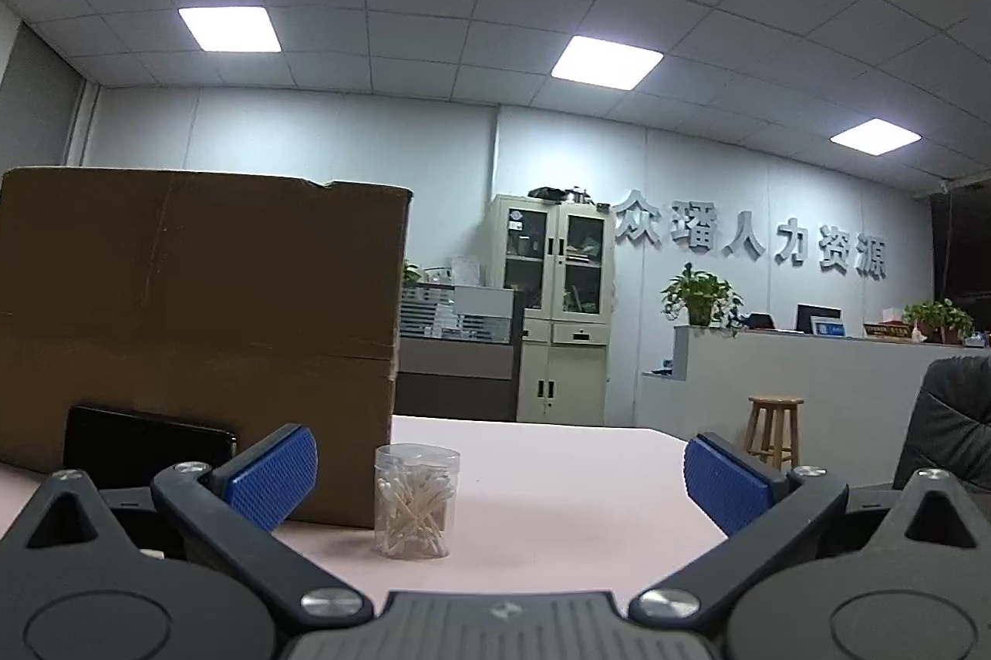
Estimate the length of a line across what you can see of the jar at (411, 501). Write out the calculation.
Real size ≈ 6.2 cm
Endpoints: (374, 500), (455, 504)
Size in the image = sqrt((455 - 374)^2 + (504 - 500)^2) = 81 px
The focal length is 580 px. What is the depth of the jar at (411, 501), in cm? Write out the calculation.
Distance from the camera = focal length * real size / size in the image = 580 * 6.2 / 81 = 44.4 cm
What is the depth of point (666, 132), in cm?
455.1
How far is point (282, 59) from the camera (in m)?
3.611
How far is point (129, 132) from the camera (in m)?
3.827
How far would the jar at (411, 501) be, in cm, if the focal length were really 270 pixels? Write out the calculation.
Distance from the camera = focal length * real size / size in the image = 270 * 6.2 / 81 = 20.7 cm
